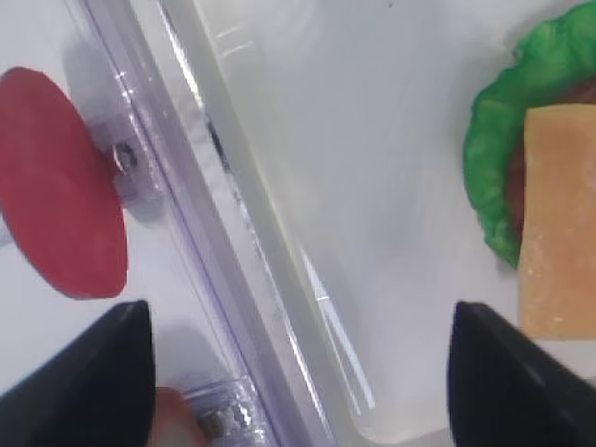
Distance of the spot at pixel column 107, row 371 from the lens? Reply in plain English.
The spot at pixel column 107, row 371 appears at a camera distance of 9.6 cm.
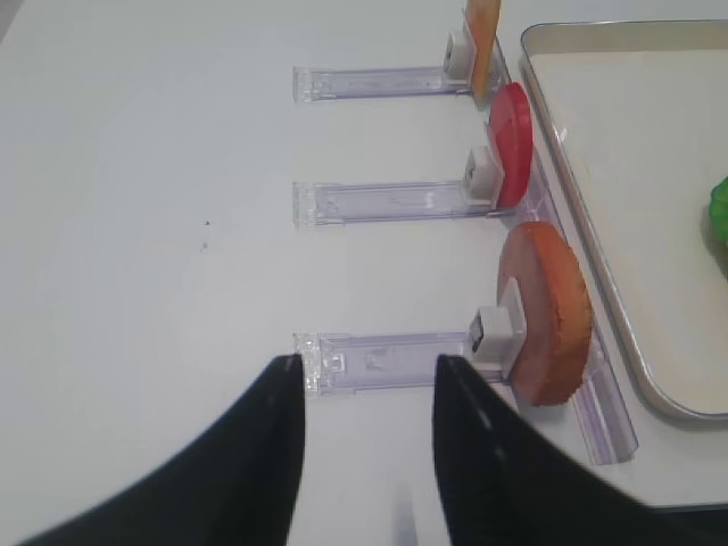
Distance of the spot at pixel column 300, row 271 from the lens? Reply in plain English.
The spot at pixel column 300, row 271 appears at a camera distance of 37.7 cm.
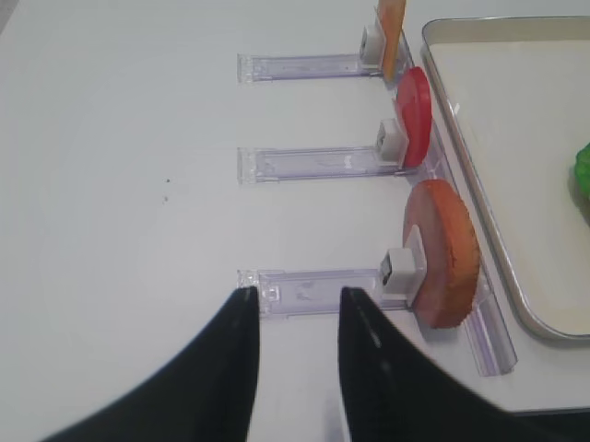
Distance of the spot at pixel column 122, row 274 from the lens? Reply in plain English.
The spot at pixel column 122, row 274 appears at a camera distance of 34.8 cm.
